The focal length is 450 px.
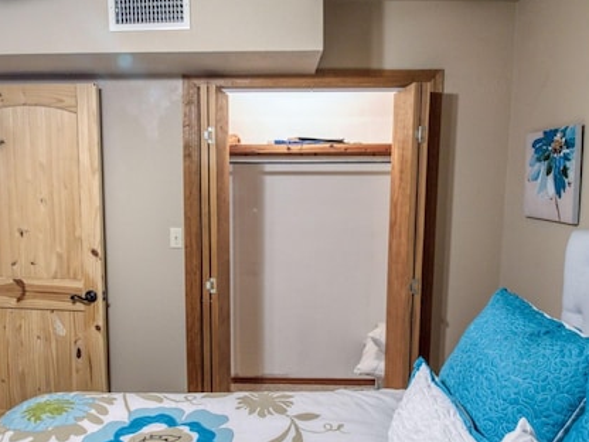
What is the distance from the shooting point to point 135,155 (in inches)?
93.4

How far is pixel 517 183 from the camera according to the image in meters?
2.36

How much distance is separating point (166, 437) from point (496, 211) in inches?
79.1

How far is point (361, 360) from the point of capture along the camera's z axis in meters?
3.14

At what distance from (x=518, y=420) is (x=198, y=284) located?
174 centimetres

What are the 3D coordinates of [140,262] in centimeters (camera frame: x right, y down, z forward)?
(-85, 23, 241)

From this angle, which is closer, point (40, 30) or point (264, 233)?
point (40, 30)

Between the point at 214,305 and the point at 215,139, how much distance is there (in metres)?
0.90

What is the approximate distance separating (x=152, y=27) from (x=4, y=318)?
67.8 inches

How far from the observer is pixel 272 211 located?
3251 mm

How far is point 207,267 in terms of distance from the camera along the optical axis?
2.40 meters

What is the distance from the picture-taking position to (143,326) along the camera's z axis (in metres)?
2.43

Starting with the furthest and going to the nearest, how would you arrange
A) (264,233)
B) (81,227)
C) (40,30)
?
(264,233), (81,227), (40,30)

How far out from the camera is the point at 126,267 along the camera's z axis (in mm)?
2409

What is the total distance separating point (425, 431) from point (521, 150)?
1706mm

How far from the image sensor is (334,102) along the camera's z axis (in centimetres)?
328

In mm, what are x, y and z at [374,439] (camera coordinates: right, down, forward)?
(248, 687, 1385)

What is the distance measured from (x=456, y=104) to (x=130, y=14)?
1.67 m

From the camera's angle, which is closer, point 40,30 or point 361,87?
point 40,30

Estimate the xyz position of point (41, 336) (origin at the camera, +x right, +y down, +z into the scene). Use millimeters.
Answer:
(-1379, 631, 2327)

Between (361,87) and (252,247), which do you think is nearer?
(361,87)

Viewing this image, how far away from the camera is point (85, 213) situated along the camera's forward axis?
2.28m

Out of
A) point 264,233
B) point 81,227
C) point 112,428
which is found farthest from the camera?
point 264,233
